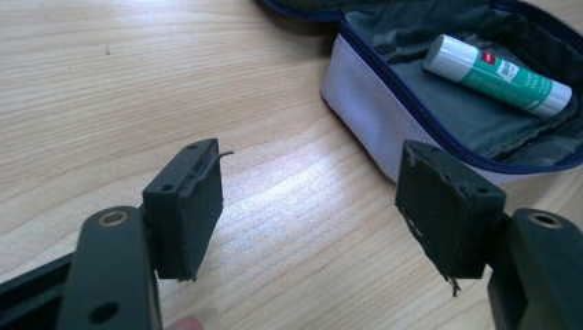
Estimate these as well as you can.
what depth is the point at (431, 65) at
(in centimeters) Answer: 21.0 cm
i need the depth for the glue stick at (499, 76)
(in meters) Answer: 0.203 m
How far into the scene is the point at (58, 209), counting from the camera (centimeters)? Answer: 11.8 cm
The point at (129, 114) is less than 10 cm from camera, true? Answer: no
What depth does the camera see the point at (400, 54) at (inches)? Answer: 8.5 in
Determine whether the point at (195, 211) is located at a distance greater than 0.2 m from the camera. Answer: no
